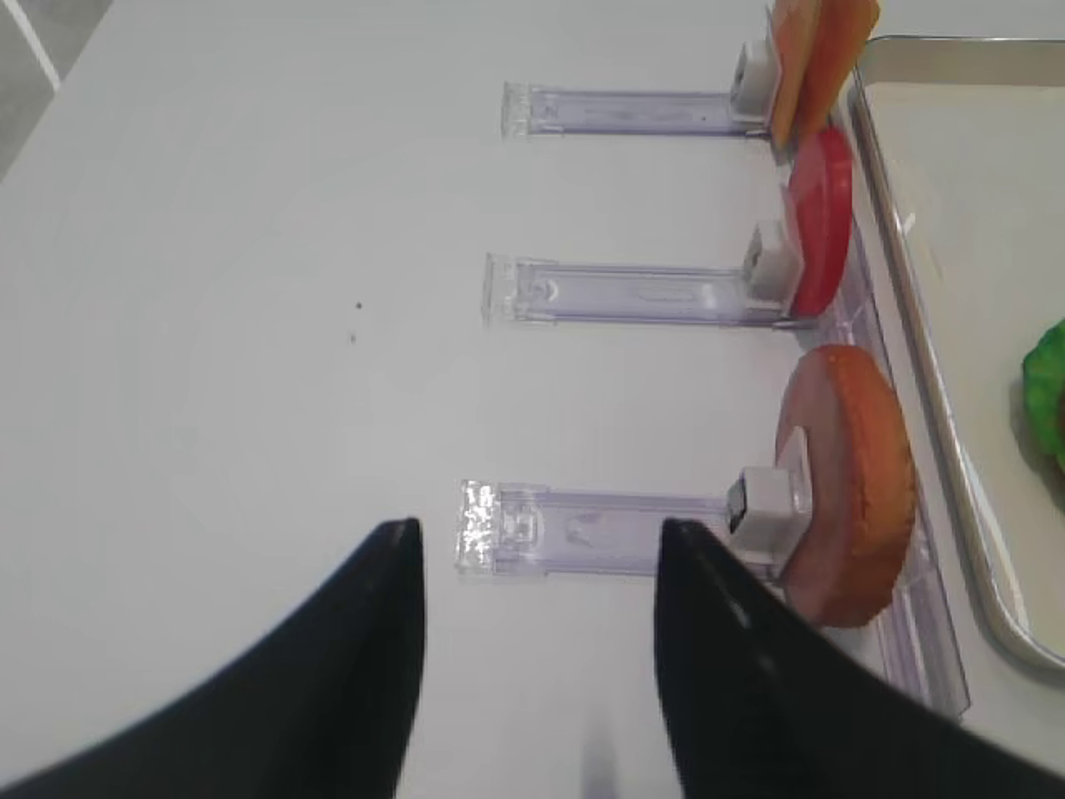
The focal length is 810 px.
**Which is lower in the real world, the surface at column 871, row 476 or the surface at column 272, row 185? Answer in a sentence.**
Of the surface at column 871, row 476 and the surface at column 272, row 185, the surface at column 272, row 185 is lower.

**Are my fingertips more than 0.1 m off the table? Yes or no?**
Yes

